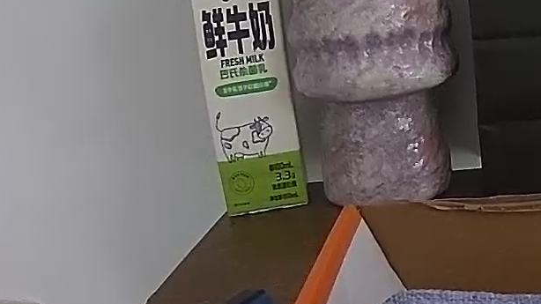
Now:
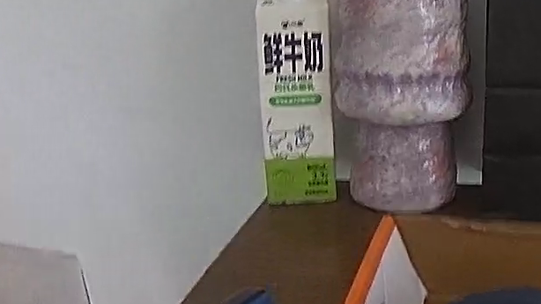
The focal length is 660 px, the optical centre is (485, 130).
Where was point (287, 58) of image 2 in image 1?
[231, 37]
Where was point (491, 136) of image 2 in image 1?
[486, 103]
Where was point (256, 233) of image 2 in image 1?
[212, 250]
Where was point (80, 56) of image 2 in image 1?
[16, 75]
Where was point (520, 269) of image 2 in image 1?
out of view
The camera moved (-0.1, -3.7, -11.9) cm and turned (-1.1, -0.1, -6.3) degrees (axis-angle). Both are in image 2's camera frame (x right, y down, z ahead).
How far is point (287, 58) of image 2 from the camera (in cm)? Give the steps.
In image 1: (231, 37)
Lens distortion: too large to triangulate
Estimated depth: about 61.5 cm
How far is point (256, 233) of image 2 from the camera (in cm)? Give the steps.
In image 1: (212, 250)
Lens distortion: too large to triangulate
Estimated depth: about 58.5 cm
